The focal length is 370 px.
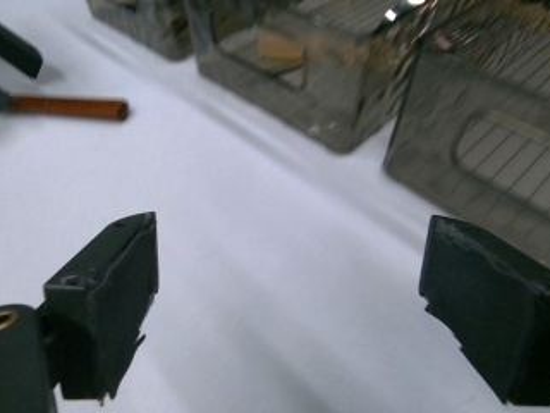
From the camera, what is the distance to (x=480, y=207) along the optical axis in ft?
0.614

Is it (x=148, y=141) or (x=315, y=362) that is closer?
(x=315, y=362)

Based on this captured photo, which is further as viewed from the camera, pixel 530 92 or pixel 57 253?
pixel 57 253

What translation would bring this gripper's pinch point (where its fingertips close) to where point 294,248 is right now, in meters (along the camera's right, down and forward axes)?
(0.008, 0.015, 0.076)

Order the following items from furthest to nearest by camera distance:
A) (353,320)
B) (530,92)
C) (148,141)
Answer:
(148,141) > (353,320) > (530,92)

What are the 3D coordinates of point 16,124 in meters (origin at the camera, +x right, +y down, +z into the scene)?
(-0.190, -0.060, 0.261)

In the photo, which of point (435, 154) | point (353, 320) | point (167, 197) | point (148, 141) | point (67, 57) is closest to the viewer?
point (353, 320)

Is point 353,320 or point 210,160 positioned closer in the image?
point 353,320

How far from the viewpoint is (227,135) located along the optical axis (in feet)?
0.807

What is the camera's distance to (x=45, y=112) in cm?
26.8

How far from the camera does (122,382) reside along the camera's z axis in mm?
149

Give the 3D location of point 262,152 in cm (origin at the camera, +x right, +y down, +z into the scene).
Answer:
(-0.8, -3.4, 23.5)

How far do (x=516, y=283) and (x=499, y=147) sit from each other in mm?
193

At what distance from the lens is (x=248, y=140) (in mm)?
242

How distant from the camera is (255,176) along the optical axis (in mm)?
221

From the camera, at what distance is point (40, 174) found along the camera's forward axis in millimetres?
228

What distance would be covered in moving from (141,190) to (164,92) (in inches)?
3.96

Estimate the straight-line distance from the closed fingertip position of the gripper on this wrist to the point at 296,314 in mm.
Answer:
69

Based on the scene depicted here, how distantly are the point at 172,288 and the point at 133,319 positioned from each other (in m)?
0.100

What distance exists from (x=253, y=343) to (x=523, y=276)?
0.374 ft

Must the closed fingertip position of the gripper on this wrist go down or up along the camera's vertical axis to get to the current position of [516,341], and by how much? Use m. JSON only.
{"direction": "down", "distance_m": 0.018}

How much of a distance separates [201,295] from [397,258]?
0.095 meters

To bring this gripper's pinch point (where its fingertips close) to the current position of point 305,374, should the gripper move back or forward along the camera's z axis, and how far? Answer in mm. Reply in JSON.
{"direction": "forward", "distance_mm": 38}

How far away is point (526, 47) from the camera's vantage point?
0.302 meters

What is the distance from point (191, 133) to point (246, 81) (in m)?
0.051

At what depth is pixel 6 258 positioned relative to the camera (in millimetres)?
189

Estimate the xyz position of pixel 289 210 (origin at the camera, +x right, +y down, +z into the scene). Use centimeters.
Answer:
(0.8, 0.2, 20.4)
